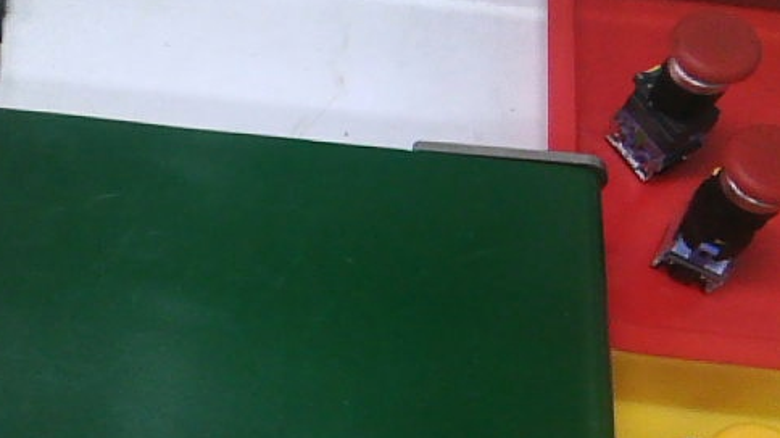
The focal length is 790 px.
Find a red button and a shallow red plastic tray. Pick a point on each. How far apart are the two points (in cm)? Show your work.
Red button: pixel (716, 44), depth ≈ 33.8 cm
Shallow red plastic tray: pixel (766, 321), depth ≈ 36.9 cm
Gap across the image ≈ 12.3 cm
Depth gap = 36.9 − 33.8 = 3.1 cm
Distance = √(gap across the image² + depth gap²) = √(12.3² + 3.1²) = 12.7 cm
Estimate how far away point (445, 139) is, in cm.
41.2
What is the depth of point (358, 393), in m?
0.282
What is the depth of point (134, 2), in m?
0.442
